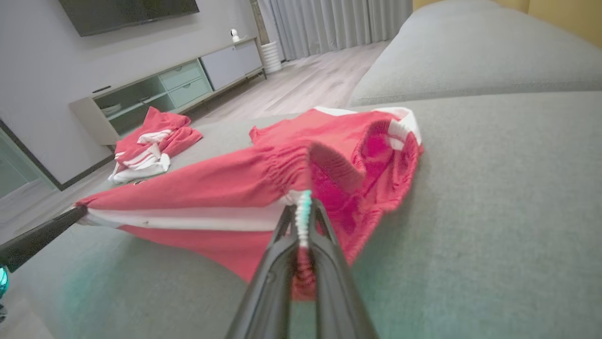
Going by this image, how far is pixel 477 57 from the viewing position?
50.6 cm

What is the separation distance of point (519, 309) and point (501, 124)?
0.677 ft

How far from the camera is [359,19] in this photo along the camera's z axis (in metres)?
3.085

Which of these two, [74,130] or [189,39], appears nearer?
[74,130]

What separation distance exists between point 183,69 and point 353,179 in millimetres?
2415

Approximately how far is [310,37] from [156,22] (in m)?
2.200

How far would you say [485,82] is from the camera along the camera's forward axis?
0.450 meters

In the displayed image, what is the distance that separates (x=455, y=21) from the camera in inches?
35.70

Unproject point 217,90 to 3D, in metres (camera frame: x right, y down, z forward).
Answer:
(-0.858, -0.997, 2.345)

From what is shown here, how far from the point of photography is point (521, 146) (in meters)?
0.208

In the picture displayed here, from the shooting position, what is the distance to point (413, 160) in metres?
0.197

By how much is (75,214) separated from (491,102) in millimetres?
512

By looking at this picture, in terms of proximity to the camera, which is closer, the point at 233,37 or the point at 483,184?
the point at 483,184

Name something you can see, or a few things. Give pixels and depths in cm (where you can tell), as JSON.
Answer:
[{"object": "low TV cabinet", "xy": [164, 89], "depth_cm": 193.3}, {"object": "gathered hem", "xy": [303, 203]}]

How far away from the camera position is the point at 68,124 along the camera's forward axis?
1.651 metres

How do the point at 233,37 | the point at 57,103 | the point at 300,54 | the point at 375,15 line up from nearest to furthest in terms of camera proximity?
the point at 57,103
the point at 233,37
the point at 375,15
the point at 300,54

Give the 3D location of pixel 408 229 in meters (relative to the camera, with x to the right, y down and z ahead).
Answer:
(0.081, 0.031, 0.175)

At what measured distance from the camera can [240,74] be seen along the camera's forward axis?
2600mm
